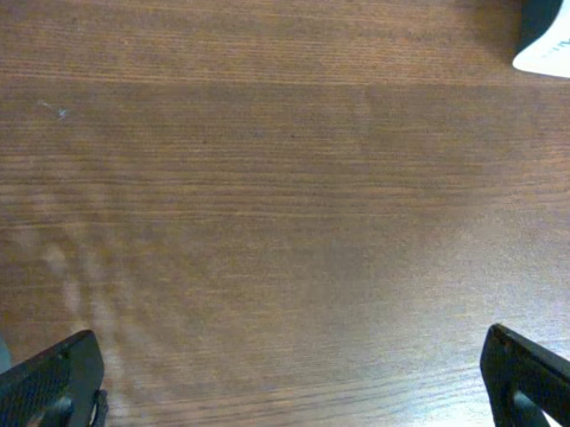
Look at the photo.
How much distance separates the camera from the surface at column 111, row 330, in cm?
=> Roughly 29.6 cm from the viewpoint.
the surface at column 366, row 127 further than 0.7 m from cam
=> Nope.
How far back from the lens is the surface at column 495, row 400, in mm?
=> The camera is 88 mm from the surface at column 495, row 400.
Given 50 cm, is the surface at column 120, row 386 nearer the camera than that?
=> Yep.
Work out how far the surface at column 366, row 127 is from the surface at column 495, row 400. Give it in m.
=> Estimated: 0.247 m.
